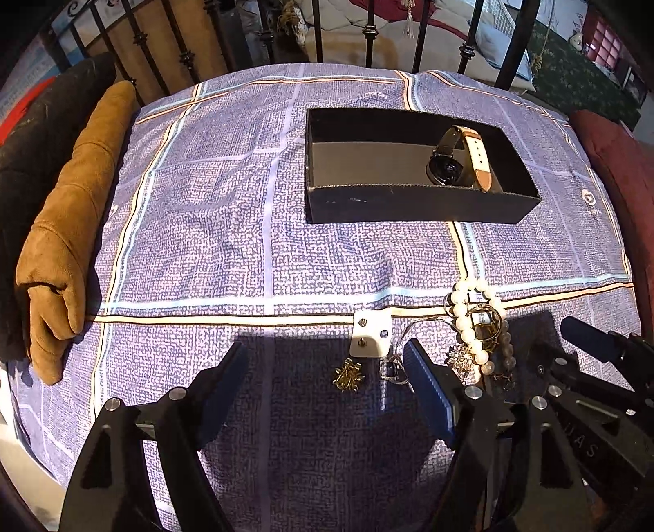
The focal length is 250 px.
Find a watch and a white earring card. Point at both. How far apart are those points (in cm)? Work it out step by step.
Watch: at (446, 170), depth ~ 19.4 cm
White earring card: at (371, 334), depth ~ 15.0 cm
Offset in the image plane ~ 15.5 cm
Depth offset = 19.4 - 15.0 = 4.4 cm
Total distance = sqrt(offset in the image plane**2 + depth offset**2) = sqrt(15.5**2 + 4.4**2) = 16.1 cm
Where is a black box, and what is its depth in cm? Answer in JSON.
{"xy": [409, 205], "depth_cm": 16.7}
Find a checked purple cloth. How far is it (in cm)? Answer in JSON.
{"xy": [204, 225], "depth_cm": 18.4}
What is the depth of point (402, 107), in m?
0.241
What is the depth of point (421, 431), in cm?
12.6
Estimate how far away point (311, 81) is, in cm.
26.4
